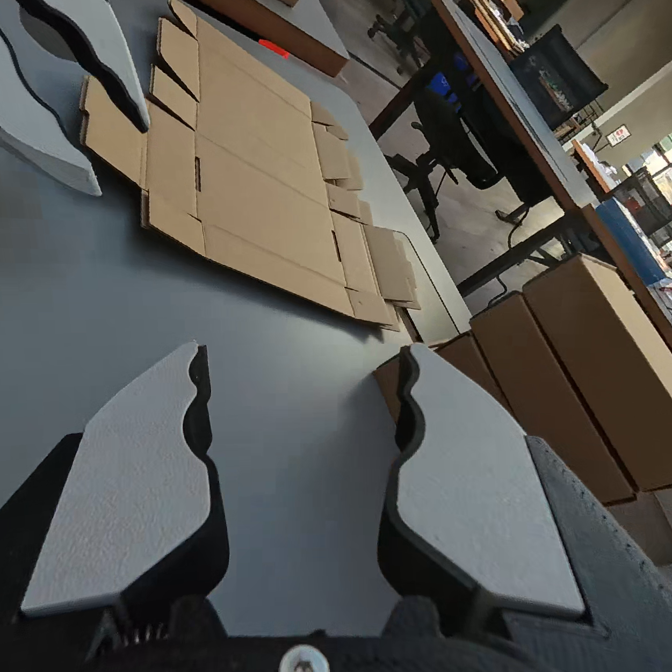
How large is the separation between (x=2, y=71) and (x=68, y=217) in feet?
0.274

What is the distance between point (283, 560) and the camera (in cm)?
22.9

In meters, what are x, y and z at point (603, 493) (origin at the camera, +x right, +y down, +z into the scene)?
(0.170, 0.104, 0.283)

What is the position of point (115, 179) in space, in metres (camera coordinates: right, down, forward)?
(-0.148, -0.102, 0.288)

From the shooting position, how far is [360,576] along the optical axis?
259 millimetres

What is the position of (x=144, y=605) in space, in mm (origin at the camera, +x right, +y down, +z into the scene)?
(-29, 40, 59)

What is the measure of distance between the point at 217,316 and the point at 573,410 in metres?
0.244

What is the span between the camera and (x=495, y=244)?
3.701 metres

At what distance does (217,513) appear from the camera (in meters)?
0.071

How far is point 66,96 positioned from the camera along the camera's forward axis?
297 millimetres

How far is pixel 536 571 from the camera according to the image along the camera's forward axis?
64 millimetres

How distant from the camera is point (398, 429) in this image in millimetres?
106

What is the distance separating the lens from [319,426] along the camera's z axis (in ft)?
0.987

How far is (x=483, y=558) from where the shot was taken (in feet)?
0.215
